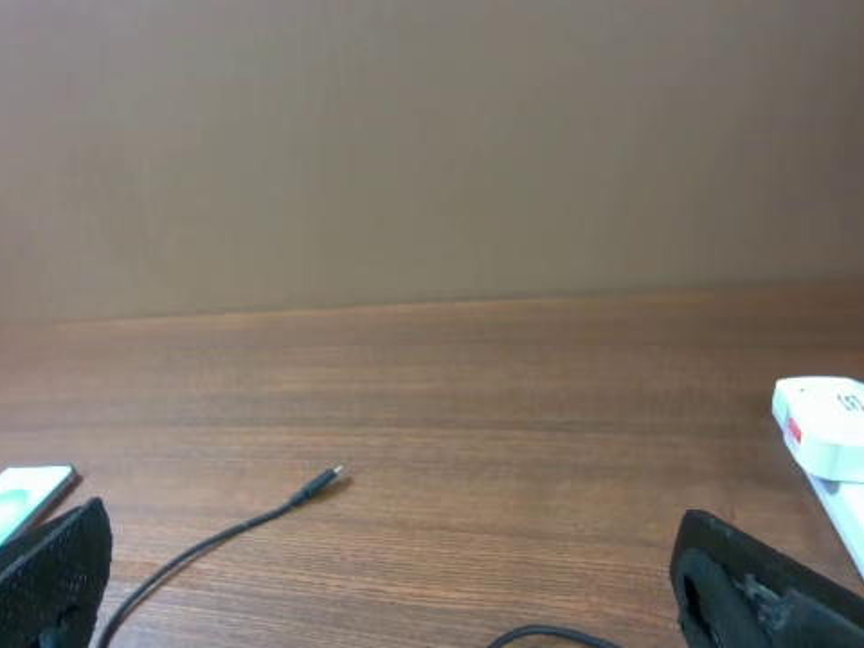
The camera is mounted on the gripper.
1. What's the distance from the claw tips to the phone?
44.0 centimeters
